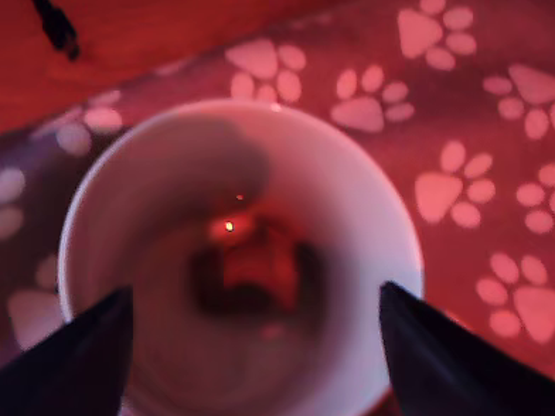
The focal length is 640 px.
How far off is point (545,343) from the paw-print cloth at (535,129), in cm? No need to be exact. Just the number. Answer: 8
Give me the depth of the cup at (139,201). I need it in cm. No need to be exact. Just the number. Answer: 17
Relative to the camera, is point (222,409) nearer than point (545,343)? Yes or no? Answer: Yes
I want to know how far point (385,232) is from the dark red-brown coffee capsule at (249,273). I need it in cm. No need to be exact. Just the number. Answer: 7
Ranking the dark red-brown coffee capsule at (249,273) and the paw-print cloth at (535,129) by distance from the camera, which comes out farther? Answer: paw-print cloth
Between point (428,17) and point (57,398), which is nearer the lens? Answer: point (57,398)
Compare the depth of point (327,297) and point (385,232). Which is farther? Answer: point (327,297)
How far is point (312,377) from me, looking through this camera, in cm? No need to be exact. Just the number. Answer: 18
